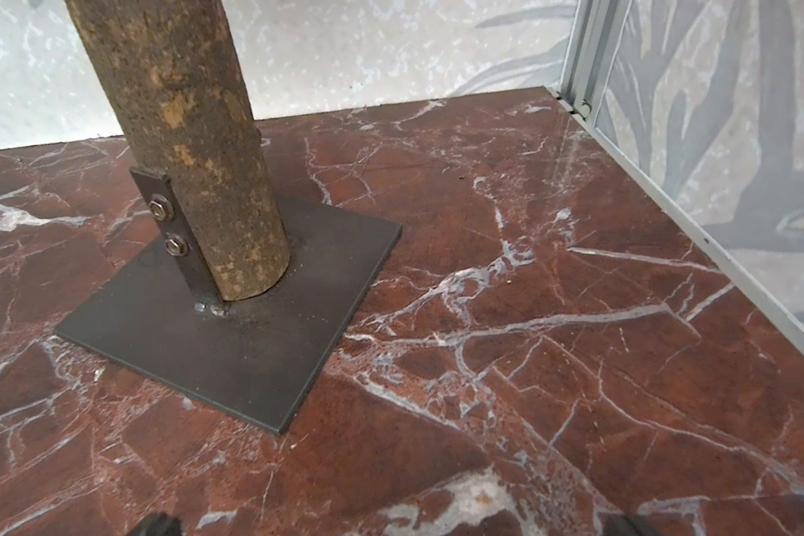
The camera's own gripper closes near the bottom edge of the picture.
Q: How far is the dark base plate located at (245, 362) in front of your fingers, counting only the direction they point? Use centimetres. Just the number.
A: 11.6
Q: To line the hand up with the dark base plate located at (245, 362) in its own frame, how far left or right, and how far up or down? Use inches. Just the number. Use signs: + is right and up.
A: -2.9, -1.7
